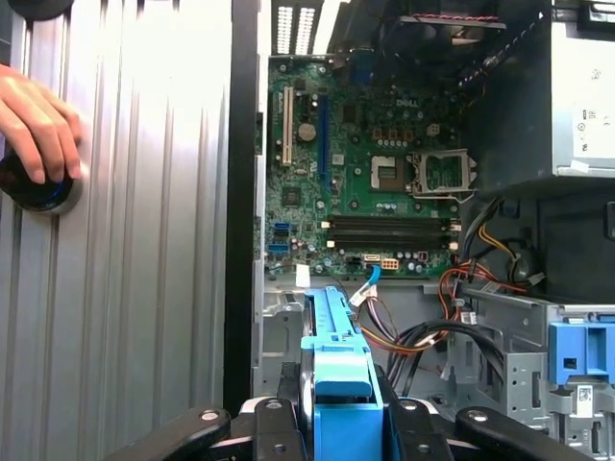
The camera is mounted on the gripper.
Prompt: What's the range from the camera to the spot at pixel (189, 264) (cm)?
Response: Around 43.0 cm.

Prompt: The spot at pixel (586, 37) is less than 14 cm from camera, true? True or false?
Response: False.

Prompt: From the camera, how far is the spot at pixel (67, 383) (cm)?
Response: Around 41.3 cm.

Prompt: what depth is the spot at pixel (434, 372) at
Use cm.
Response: Around 45.1 cm.

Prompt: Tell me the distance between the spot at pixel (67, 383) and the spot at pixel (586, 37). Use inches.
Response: Around 23.7 in.

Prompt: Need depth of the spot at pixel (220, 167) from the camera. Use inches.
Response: Around 17.2 in.

